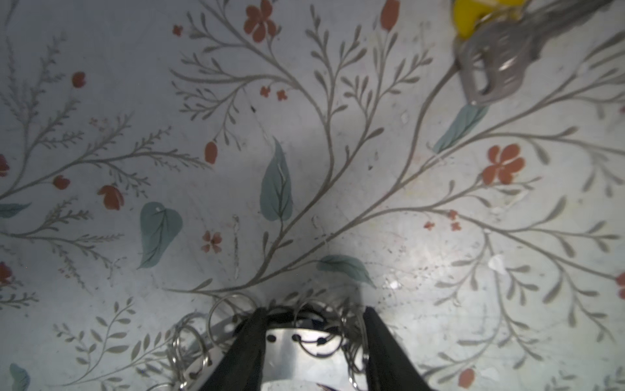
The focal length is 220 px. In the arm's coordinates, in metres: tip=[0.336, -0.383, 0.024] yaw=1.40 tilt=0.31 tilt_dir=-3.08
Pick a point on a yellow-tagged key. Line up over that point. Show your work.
Yellow-tagged key: pixel (490, 57)
Spot straight below the gripper: (312, 308)
Offset right in the picture ~ 0.062 m
Offset up in the picture ~ 0.097 m
Picture right, in the arm's axes = (cos(yaw), sin(yaw)) = (cos(1.40), sin(1.40)) = (0.170, 0.985)
Picture up, in the arm's axes = (-sin(yaw), cos(yaw)) = (-0.985, 0.170)
Move = offset right * picture right + offset up * picture up = 0.062 * (0.170, 0.985) + 0.097 * (-0.985, 0.170) = (-0.085, 0.078) m
Target = tip + move = (0.336, -0.383) + (-0.085, 0.078) = (0.251, -0.305) m
Length of the move = sqrt((-0.085)**2 + 0.078**2) = 0.115 m
Lined up before the move (within 0.02 m)? 0.115 >= 0.02, so no
